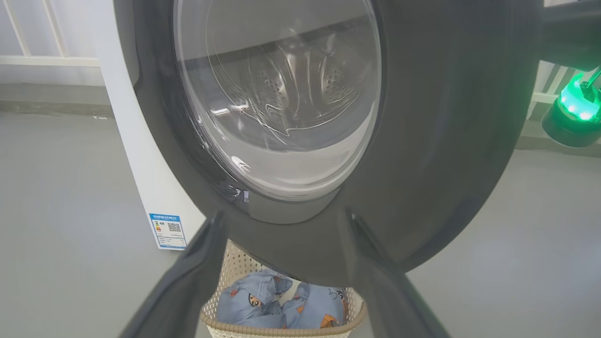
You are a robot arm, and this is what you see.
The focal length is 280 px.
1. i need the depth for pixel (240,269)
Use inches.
Around 23.4 inches.
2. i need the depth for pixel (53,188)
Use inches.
Around 31.8 inches.
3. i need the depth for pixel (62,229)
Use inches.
Around 26.6 inches.
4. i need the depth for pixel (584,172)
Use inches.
Around 46.0 inches.
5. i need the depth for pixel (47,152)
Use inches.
Around 38.4 inches.
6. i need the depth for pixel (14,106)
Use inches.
Around 46.6 inches.
